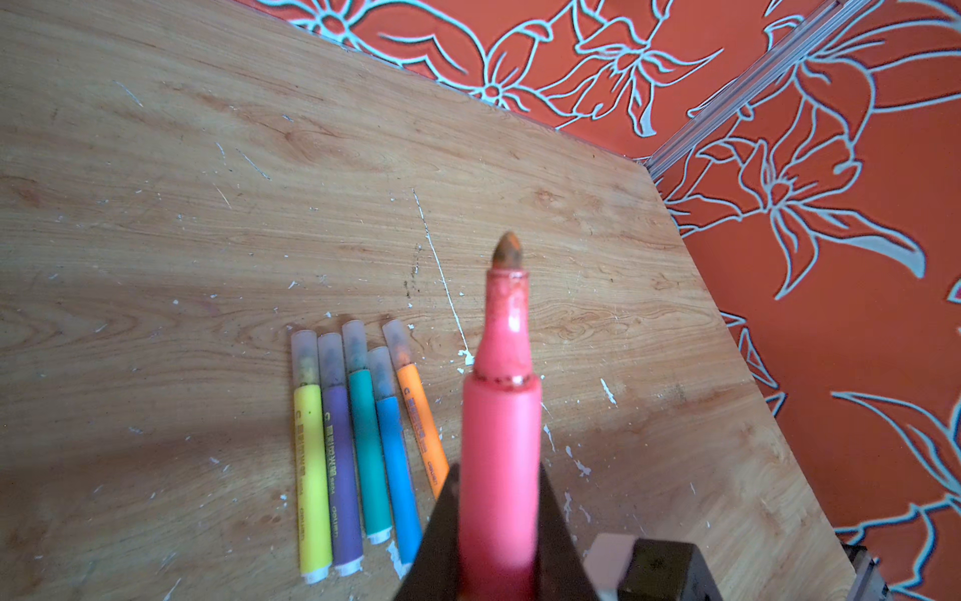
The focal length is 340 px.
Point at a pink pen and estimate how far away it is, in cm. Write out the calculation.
Position in the image: (502, 384)
Edges: (462, 414), (540, 416)
Size in pixels = √((540 - 462)² + (416 - 414)²) = 78 px
Physical size ≈ 1.4 cm
Depth = focal length · physical size / size in pixels = 340 · 1.4 / 78 = 6.1 cm
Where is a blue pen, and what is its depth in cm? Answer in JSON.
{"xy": [378, 357], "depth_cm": 24.8}
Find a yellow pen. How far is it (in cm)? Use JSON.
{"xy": [308, 414], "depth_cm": 21.0}
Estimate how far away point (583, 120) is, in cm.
63.4
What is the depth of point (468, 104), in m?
0.48
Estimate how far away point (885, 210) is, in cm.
51.0
